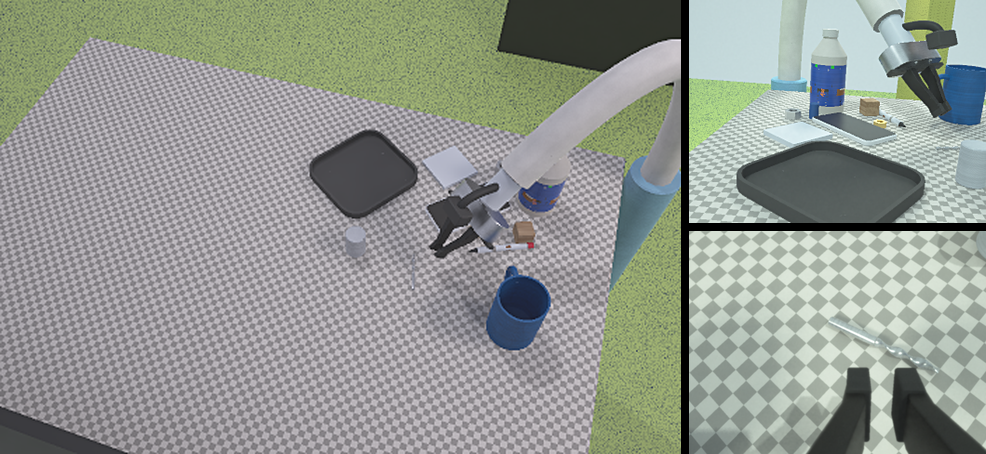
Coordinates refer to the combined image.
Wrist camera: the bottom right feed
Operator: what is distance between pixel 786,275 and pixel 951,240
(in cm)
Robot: ~11.3 cm
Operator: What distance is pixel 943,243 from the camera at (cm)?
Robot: Its depth is about 17.0 cm.
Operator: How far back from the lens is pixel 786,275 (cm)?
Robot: Around 17.4 cm.
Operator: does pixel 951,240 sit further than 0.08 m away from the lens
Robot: yes
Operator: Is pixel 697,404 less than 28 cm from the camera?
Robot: yes
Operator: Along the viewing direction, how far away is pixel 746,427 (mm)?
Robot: Roughly 140 mm.
